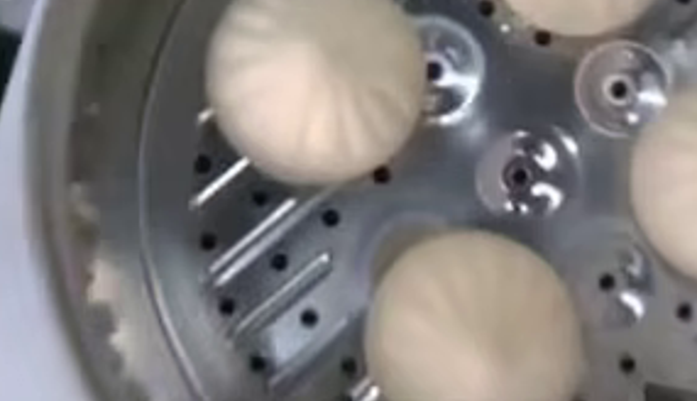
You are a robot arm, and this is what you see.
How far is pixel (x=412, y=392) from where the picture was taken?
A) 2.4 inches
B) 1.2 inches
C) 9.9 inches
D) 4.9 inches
C
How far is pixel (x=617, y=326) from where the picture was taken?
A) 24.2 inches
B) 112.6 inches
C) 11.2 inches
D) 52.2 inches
C
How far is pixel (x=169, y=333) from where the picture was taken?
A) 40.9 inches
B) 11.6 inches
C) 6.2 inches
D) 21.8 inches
B
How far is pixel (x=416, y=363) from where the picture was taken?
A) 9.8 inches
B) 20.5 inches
A
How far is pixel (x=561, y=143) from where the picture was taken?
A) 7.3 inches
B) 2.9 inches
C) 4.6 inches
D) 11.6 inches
D
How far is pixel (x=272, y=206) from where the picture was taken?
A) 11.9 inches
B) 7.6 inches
A
